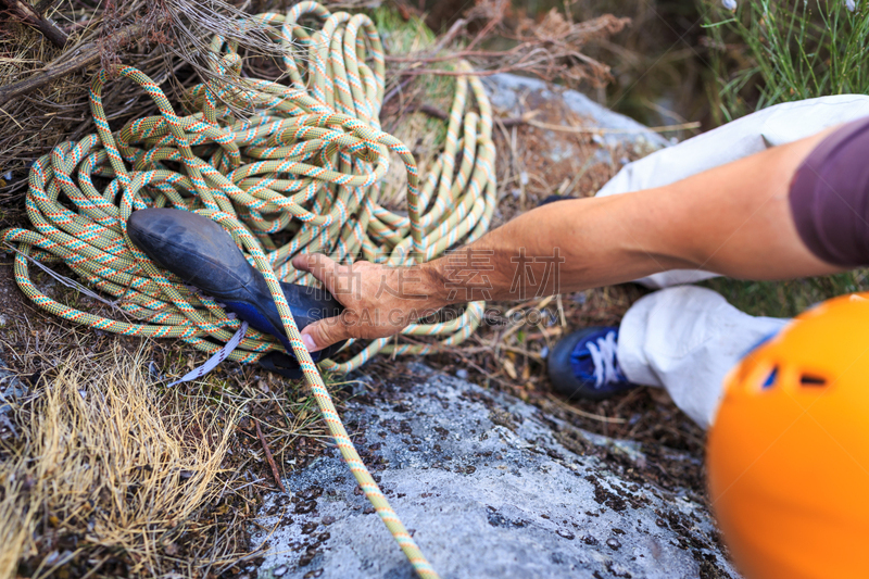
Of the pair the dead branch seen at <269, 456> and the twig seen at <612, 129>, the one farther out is the twig.
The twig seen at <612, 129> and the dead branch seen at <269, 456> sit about 692 millimeters from each other.
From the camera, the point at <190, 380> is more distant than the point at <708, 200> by 139 millimeters.
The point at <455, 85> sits 824 millimeters from the camera.
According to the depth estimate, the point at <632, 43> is 1257 millimeters from the camera.
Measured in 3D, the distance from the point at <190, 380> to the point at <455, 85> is 513 millimeters.
